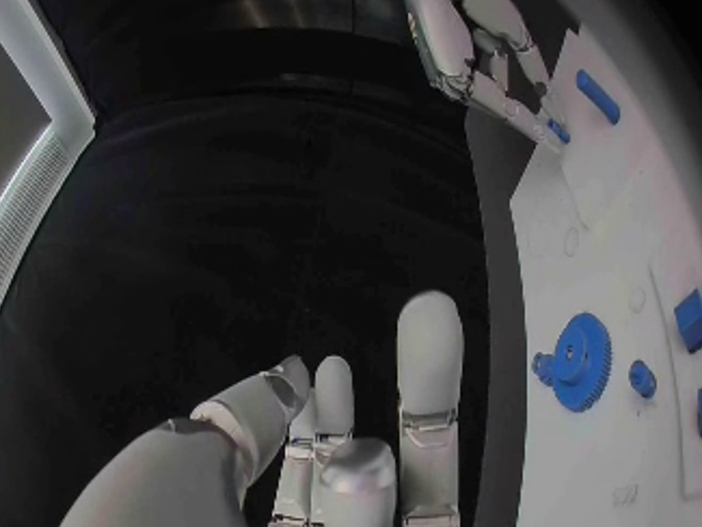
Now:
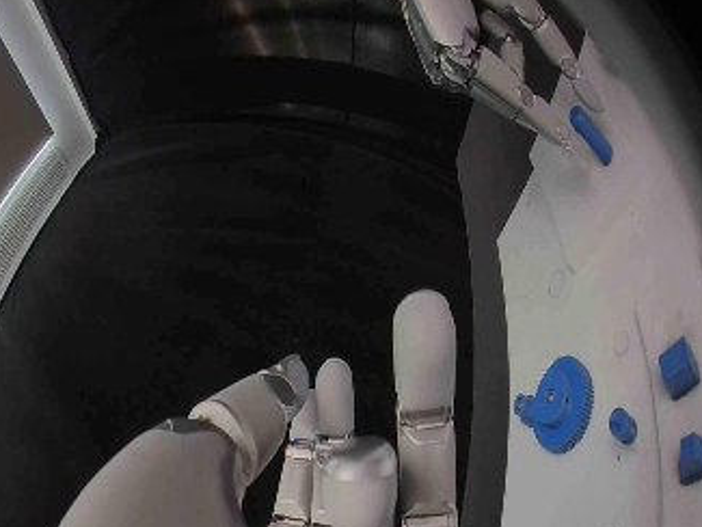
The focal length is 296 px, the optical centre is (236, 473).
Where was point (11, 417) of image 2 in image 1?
[22, 405]
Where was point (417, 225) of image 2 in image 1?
[426, 189]
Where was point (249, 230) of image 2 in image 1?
[254, 200]
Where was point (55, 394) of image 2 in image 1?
[64, 378]
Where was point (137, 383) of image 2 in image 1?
[146, 361]
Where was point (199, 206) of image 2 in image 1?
[202, 180]
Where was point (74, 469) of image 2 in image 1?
[86, 451]
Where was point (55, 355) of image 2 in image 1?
[62, 339]
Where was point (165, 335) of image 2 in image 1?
[172, 311]
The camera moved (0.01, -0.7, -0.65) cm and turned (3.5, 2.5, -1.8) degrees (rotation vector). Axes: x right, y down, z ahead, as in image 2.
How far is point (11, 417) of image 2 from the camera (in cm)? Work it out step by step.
Match in image 1: (22, 405)
Lens distortion: too large to triangulate
Depth by eye: about 81.8 cm
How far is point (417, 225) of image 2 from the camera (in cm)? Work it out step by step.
Match in image 1: (426, 189)
Lens distortion: too large to triangulate
Depth by eye: about 56.5 cm
